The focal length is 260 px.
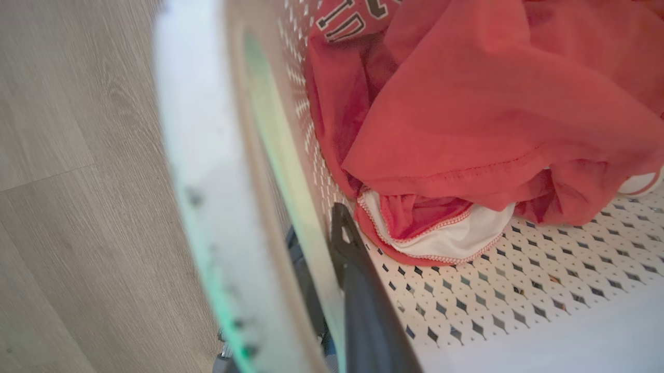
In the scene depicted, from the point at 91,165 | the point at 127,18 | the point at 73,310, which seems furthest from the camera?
the point at 73,310

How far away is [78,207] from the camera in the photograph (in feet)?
1.230

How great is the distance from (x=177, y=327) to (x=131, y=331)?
8.3 centimetres

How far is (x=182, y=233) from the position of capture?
399 millimetres

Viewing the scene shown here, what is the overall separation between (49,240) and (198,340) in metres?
0.293

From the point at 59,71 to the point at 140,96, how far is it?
0.114 meters

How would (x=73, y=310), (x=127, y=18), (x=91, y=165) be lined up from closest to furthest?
(x=127, y=18) < (x=91, y=165) < (x=73, y=310)

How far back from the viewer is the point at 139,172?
37.1 centimetres

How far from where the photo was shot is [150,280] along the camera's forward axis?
413 mm

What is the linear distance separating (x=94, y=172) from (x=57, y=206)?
8.8 centimetres

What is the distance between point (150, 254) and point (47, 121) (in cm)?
24.1

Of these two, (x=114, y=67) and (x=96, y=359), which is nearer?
(x=114, y=67)

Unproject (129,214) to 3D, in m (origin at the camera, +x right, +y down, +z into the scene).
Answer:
(-0.309, 0.057, 0.384)

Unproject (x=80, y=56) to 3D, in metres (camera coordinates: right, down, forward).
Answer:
(-0.340, -0.165, 0.330)

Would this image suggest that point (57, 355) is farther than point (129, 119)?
Yes

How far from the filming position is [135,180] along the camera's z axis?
37.3cm

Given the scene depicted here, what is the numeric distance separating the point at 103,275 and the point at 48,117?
0.257 metres

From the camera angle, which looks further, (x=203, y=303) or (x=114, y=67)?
(x=203, y=303)

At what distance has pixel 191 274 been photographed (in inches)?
16.37

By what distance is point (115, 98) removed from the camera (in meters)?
0.345

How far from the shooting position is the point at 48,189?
0.364 m

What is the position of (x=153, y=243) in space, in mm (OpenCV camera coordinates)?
(-282, 104, 398)

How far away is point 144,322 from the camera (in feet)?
1.409
